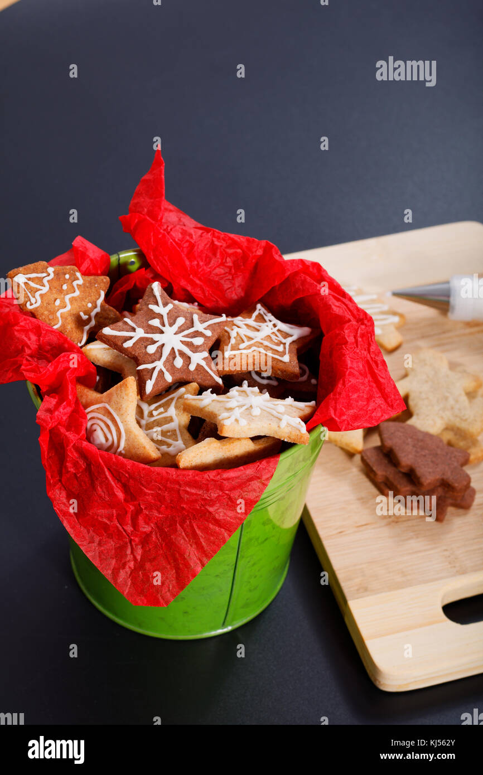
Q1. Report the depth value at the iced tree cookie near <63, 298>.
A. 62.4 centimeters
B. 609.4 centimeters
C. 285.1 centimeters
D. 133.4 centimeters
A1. A

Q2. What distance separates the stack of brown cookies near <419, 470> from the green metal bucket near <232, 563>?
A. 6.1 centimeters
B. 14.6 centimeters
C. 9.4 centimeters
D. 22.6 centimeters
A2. B

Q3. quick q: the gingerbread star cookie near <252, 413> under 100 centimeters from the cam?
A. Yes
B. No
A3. A

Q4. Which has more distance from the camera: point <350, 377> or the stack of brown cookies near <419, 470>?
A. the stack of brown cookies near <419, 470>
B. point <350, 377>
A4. A

